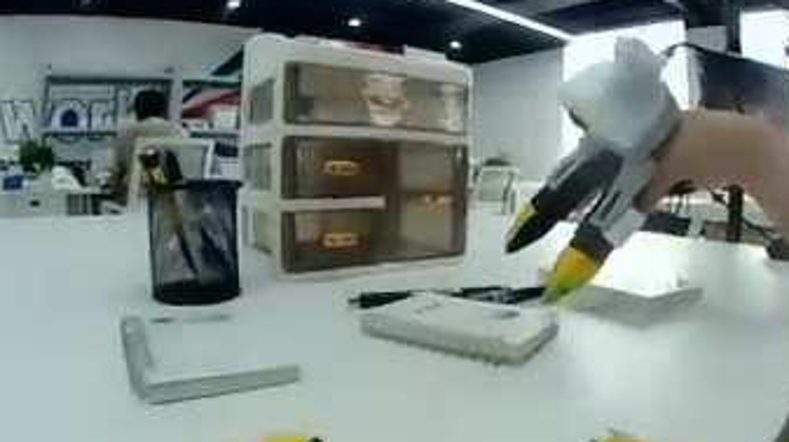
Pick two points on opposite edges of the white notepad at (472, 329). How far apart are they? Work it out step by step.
Actual span ≈ 12.2 cm
Opposite edges: (361, 316), (547, 338)
Span in pixels = √((547 − 361)² + (338 − 316)²) = 187 px
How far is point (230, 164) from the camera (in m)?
4.841
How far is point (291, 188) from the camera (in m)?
0.443
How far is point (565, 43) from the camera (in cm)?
552.9
